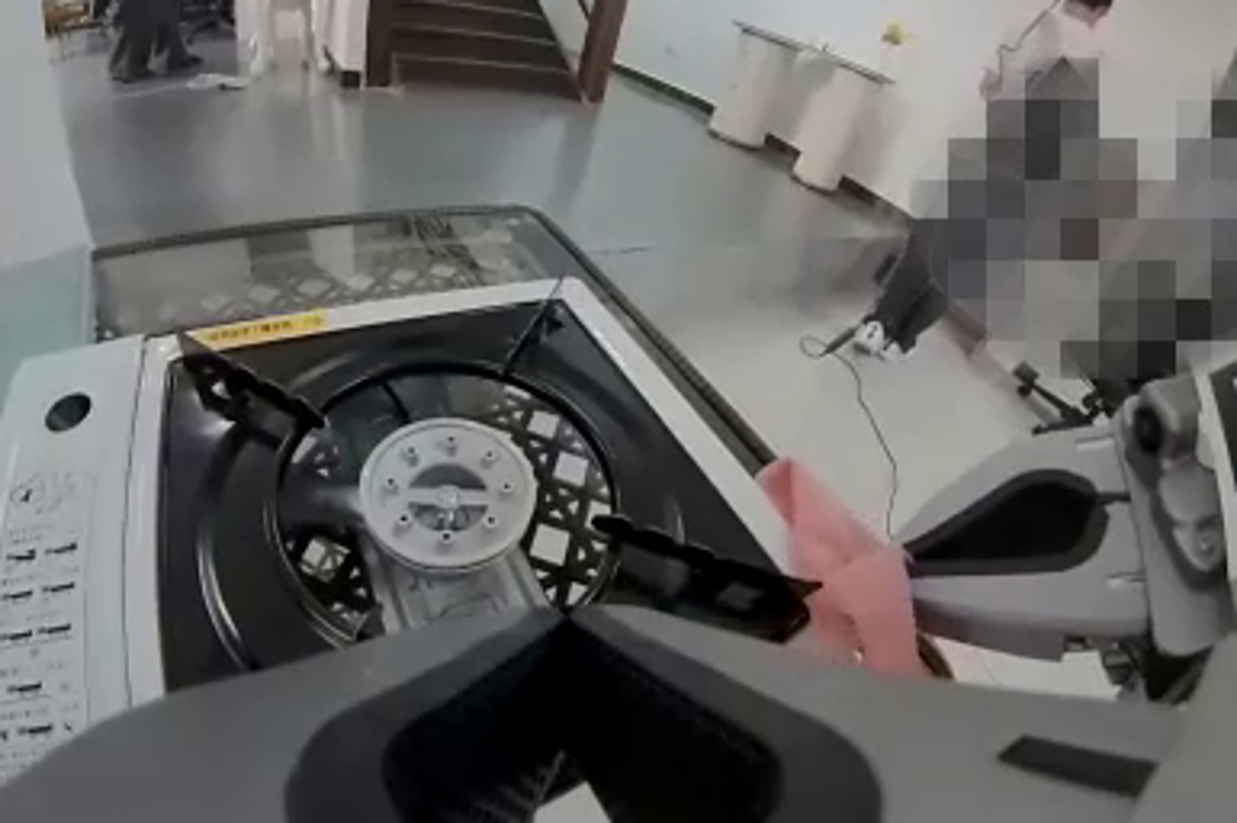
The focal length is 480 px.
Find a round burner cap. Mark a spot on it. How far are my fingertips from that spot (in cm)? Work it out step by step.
Where the fingertips would meet: at (593, 580), depth ≈ 11.0 cm
Round burner cap: at (448, 493), depth ≈ 18.5 cm
Forward = object depth − fingertip depth = 18.5 − 11.0 = 7.5 cm
Right of the fingertips ≈ -5.3 cm
Down from the fingertips ≈ 0.0 cm
Straight-line distance = √(forward² + right² + down²) = √(7.5² + (-5.3)² + 0.0²) = 9.2 cm
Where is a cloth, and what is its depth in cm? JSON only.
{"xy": [862, 615], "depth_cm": 14.9}
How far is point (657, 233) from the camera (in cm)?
169.8
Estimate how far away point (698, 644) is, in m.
0.082
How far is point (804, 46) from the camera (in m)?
2.356
